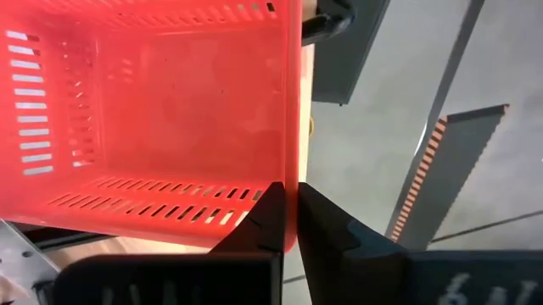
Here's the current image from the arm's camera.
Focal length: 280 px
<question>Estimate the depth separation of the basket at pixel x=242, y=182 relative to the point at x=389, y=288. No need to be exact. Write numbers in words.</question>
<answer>Sixteen centimetres</answer>
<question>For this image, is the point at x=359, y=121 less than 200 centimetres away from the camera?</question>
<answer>Yep</answer>
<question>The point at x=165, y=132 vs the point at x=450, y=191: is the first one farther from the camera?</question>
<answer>Nope</answer>
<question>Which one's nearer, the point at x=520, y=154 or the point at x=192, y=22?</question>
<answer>The point at x=192, y=22</answer>
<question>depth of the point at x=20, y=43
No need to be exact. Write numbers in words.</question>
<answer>Seventeen centimetres</answer>
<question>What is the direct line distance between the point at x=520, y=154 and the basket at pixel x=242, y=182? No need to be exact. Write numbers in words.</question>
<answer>Two hundred twenty-seven centimetres</answer>
